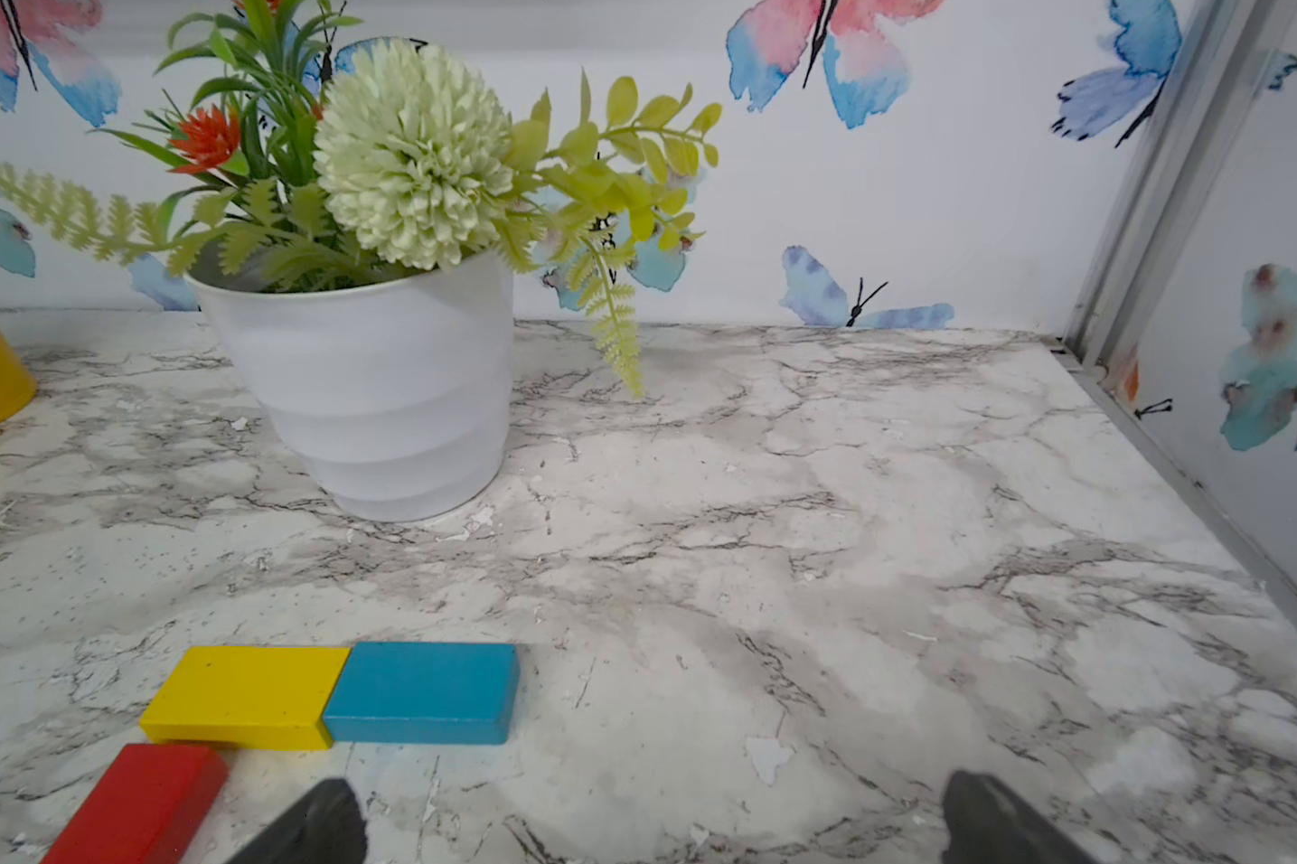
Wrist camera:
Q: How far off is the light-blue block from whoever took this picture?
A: Approximately 0.208m
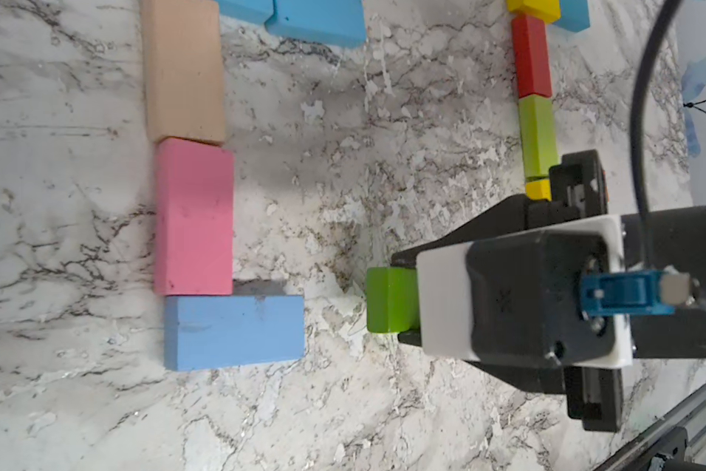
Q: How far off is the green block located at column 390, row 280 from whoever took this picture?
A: Approximately 0.233m
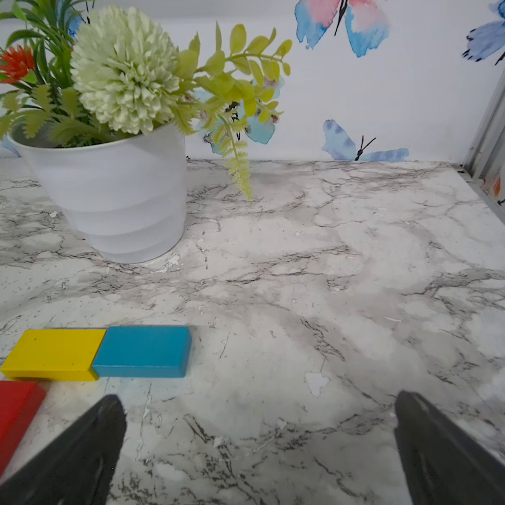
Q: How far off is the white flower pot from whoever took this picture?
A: Approximately 0.206m
